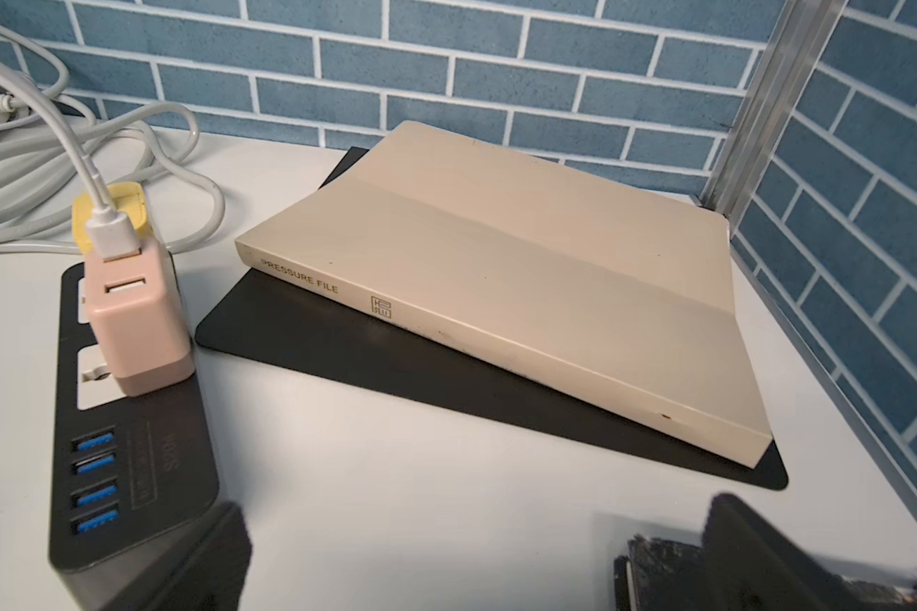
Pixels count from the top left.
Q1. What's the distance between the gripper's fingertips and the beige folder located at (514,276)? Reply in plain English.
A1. About 0.212 m from the beige folder located at (514,276).

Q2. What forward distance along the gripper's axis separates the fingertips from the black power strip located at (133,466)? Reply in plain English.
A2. Roughly 0.053 m.

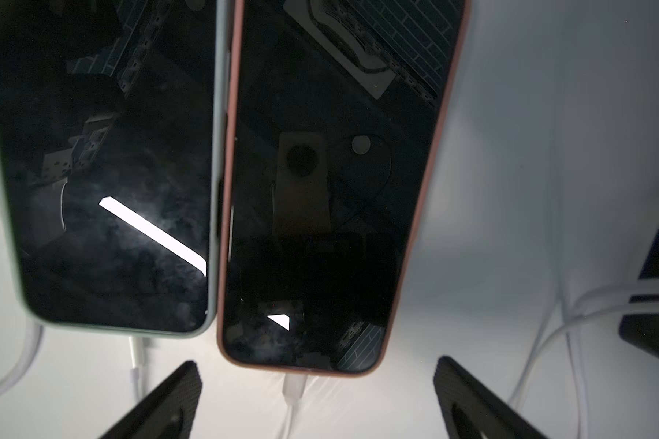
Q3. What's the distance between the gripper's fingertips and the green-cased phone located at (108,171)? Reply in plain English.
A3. About 0.100 m from the green-cased phone located at (108,171).

